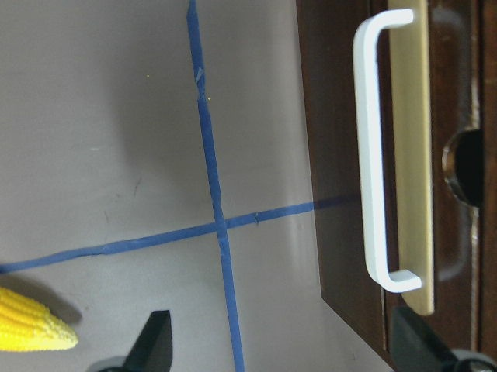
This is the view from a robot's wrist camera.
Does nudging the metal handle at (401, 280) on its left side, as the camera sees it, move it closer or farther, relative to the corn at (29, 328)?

farther

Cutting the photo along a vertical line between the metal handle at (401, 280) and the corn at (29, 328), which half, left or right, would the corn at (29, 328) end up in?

left

